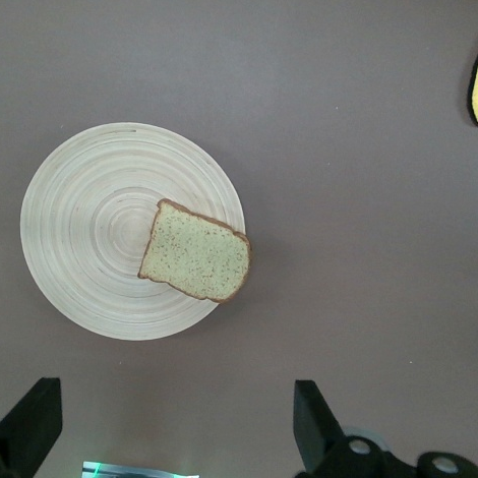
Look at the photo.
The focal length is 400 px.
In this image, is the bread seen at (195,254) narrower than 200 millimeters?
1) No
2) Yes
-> 2) Yes
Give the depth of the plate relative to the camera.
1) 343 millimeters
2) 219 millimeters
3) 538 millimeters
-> 3) 538 millimeters
